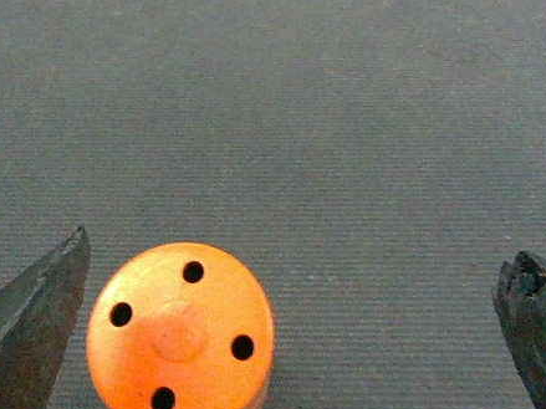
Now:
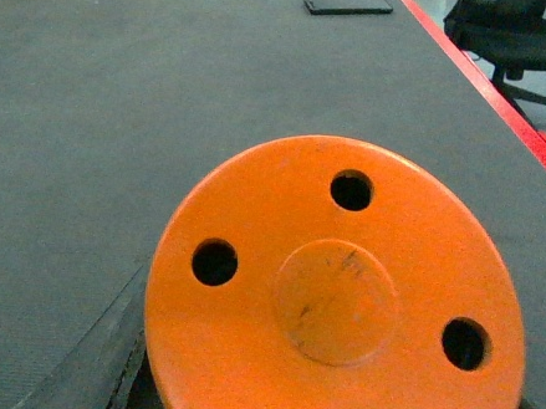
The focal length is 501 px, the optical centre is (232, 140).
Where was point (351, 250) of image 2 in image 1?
moved
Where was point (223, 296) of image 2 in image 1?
moved
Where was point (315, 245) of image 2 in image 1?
moved
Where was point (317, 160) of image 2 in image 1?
moved
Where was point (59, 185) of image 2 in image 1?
[43, 167]
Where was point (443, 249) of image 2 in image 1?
moved
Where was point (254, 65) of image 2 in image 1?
out of view
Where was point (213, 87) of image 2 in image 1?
out of view
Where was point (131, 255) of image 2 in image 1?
hidden
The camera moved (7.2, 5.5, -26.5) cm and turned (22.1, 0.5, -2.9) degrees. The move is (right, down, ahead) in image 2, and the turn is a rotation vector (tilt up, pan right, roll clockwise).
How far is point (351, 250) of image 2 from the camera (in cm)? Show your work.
Match in image 1: it moved, so can't triangulate
Depth by eye: about 6.8 cm
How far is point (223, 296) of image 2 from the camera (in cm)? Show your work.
Match in image 1: it moved, so can't triangulate
Depth by eye: about 6.8 cm
